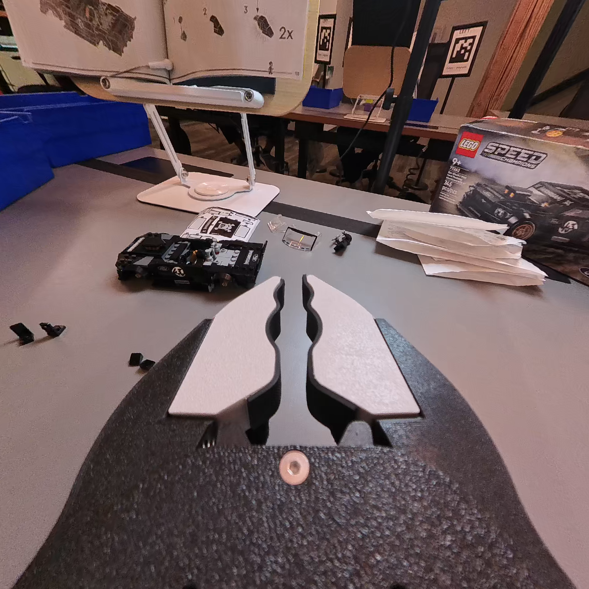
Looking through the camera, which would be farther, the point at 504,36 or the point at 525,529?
the point at 504,36

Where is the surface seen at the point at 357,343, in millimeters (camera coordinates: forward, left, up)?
(84, -22, -17)

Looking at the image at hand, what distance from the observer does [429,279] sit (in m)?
0.316

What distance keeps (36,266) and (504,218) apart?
622mm

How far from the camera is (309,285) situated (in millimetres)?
117

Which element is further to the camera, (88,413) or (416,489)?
(88,413)

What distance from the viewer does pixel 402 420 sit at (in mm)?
62

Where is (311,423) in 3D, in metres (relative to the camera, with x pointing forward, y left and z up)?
(0.180, -0.012, -0.094)

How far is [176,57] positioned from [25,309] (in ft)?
1.086

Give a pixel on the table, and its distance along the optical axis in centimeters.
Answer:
(462, 334), 25.0 centimeters

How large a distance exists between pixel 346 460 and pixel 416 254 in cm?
36.1

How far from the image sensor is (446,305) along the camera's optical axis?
0.923 ft

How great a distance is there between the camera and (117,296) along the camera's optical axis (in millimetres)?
261

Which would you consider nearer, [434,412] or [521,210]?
[434,412]

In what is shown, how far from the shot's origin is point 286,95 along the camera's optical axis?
0.325 m

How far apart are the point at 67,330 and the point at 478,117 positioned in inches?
107.75

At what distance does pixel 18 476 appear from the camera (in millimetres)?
148

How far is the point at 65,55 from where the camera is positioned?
1.020ft
